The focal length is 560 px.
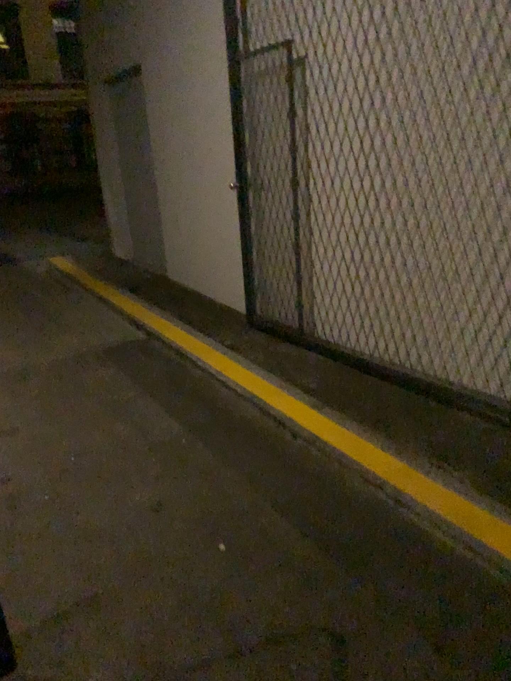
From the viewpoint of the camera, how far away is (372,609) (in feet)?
5.95

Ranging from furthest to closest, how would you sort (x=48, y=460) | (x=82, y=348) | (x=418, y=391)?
(x=82, y=348), (x=418, y=391), (x=48, y=460)

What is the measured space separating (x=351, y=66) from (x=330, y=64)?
18 cm

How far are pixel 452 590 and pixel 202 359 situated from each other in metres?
2.37

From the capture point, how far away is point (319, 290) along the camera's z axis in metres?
3.70

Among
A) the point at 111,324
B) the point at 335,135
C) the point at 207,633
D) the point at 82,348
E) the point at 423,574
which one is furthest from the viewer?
the point at 111,324

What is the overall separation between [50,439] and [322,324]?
71.6 inches

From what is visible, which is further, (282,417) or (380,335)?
(380,335)

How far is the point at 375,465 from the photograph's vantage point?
8.20 ft

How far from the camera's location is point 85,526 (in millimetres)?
2316

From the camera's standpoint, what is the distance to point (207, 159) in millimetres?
4734

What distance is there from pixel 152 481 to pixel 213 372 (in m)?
1.19

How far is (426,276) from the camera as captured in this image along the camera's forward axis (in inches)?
115

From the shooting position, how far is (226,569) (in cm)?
203

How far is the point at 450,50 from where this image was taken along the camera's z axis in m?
2.52

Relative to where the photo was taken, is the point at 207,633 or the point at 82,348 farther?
the point at 82,348

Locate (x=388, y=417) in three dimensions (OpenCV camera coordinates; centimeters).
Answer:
(70, 44, 292)

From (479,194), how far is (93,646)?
235cm

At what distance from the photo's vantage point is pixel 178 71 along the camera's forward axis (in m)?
4.95

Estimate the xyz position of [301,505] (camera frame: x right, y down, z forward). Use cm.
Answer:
(19, 72, 236)

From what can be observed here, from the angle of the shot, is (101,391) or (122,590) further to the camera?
(101,391)

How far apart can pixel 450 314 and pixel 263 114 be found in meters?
1.91

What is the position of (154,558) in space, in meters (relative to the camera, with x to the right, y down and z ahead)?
(-0.38, 0.85, 2.11)
